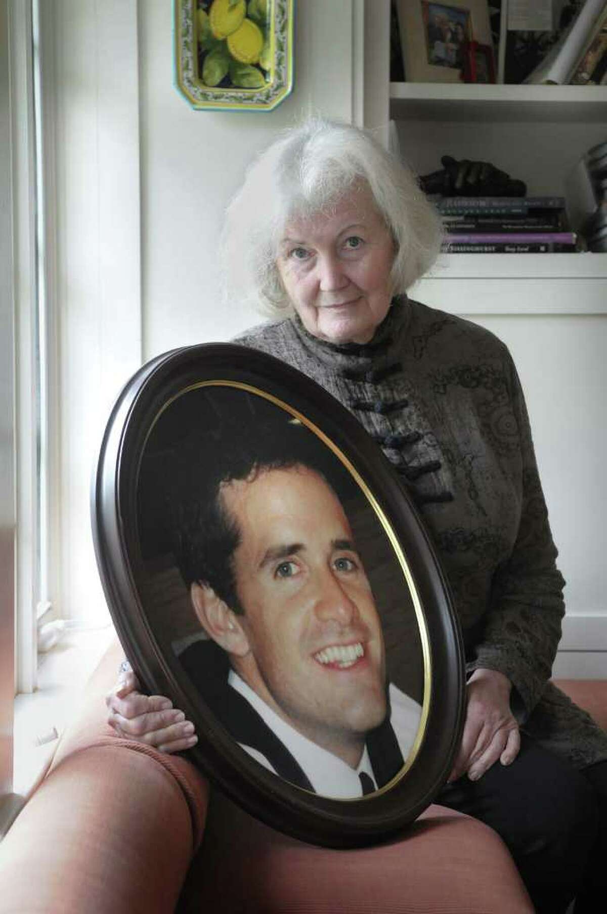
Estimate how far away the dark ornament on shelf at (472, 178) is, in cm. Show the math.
Edges: (418, 181), (523, 182)
Actual size ≈ 26.7 cm
Size in the image = √((523 − 418)² + (182 − 181)²) = 105 px
Focal length ≈ 1000 px
Distance from the camera = focal length × actual size / size in the image = 1000 × 26.7 / 105 = 254.3 cm
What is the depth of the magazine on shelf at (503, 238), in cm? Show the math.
Edges: (444, 238), (576, 238)
Actual size ≈ 32.5 cm
Size in the image = 576 − 444 = 132 px
Distance from the camera = focal length × actual size / size in the image = 1000 × 32.5 / 132 = 246.2 cm
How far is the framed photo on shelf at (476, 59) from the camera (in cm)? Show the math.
Edges: (475, 40), (475, 83)
Actual size ≈ 11.3 cm
Size in the image = 83 − 40 = 43 px
Distance from the camera = focal length × actual size / size in the image = 1000 × 11.3 / 43 = 262.8 cm
